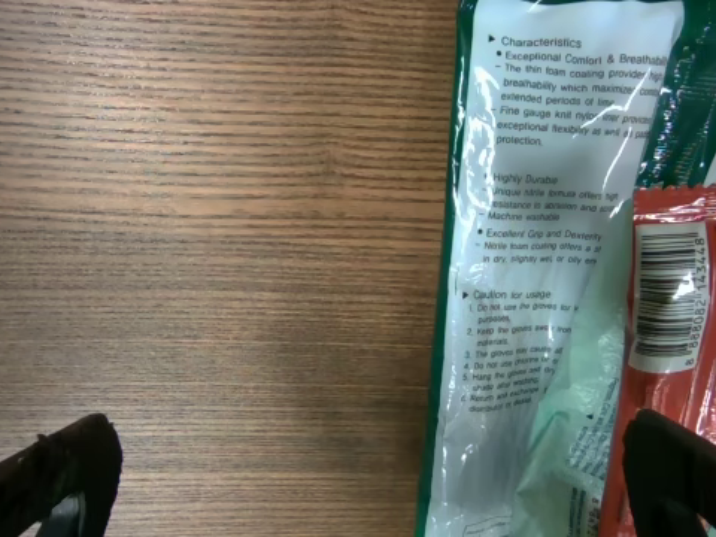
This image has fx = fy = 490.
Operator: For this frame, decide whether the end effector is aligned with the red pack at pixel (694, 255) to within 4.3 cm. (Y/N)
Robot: N
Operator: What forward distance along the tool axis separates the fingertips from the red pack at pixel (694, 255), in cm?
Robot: Approx. 1.9 cm.
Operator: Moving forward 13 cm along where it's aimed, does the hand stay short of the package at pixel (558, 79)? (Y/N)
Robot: N
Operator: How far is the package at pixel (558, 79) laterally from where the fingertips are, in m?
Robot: Best guess: 0.048 m right.
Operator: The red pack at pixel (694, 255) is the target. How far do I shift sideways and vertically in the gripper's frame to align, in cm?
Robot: Shift 6.7 cm right and 3.1 cm up.
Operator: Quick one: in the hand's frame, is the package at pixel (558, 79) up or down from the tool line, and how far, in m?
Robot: The gripper should go 0.062 m up.
